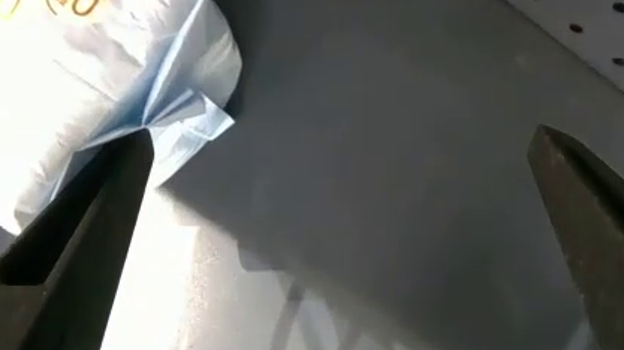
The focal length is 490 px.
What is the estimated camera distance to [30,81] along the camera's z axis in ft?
0.332

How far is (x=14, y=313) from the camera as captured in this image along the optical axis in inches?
2.88

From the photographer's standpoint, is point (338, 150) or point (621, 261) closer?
point (621, 261)

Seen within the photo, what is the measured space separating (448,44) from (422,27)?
0.045ft

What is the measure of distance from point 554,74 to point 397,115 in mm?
79

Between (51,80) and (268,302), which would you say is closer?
(51,80)

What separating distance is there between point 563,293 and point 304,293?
0.118 meters

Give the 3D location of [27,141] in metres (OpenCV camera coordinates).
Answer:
(-0.059, -0.007, 0.100)

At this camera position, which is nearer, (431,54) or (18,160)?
(18,160)

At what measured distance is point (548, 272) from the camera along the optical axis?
229mm

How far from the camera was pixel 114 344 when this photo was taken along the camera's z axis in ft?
0.642

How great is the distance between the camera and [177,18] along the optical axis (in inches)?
4.20

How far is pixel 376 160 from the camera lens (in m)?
0.215

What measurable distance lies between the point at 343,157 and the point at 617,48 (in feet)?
0.423

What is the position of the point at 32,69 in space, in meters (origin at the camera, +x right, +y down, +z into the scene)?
(-0.059, -0.022, 0.101)

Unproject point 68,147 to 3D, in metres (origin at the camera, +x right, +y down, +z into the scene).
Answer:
(-0.050, -0.006, 0.101)

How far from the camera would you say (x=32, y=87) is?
101 mm

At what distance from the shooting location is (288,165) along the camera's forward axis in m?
0.208

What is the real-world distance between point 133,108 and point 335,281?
0.423 ft

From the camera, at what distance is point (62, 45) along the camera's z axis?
0.333 ft

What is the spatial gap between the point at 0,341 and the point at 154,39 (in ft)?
0.211
